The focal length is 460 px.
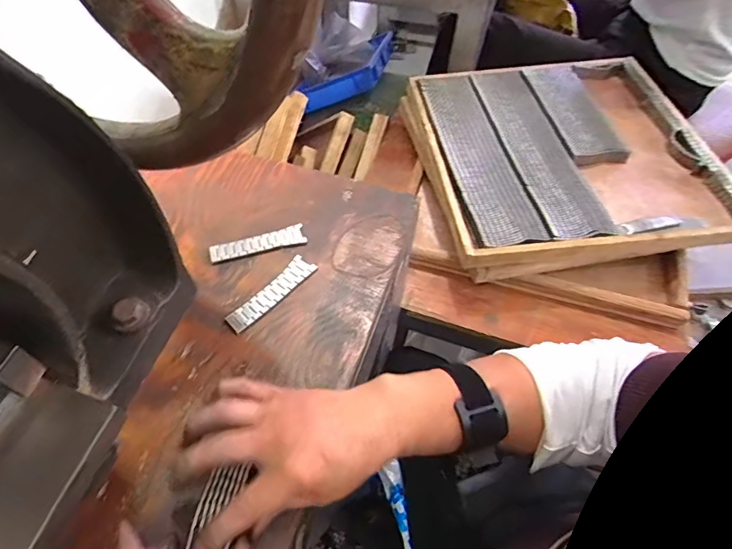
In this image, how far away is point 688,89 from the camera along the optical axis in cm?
93.4

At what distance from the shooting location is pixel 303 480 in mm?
269

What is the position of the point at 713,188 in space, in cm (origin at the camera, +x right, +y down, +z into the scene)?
(49.1, -12.2, 71.3)

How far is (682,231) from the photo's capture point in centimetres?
65.6

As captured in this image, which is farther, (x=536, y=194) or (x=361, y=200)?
(x=536, y=194)

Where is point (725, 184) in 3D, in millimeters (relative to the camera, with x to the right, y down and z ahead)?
(502, -127, 708)

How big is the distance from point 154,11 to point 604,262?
0.639 meters

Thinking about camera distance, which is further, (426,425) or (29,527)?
(426,425)

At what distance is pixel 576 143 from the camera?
743mm

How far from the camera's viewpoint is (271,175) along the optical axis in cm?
48.5

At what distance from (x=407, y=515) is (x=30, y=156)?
0.563 meters

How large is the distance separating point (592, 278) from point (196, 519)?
604mm

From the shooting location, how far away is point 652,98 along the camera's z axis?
0.822m

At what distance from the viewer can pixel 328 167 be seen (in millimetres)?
887

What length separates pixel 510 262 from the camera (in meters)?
0.633

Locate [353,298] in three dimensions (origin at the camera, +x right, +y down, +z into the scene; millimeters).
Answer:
(-13, 21, 402)

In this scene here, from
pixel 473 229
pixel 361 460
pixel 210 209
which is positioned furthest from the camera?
pixel 473 229

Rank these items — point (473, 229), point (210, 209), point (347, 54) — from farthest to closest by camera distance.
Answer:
point (347, 54), point (473, 229), point (210, 209)

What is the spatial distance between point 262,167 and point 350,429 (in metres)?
0.307

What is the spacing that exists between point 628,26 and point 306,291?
0.959 meters

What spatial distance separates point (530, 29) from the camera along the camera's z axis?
0.953 m

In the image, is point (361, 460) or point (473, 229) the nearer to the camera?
point (361, 460)

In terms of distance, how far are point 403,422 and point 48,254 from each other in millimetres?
259
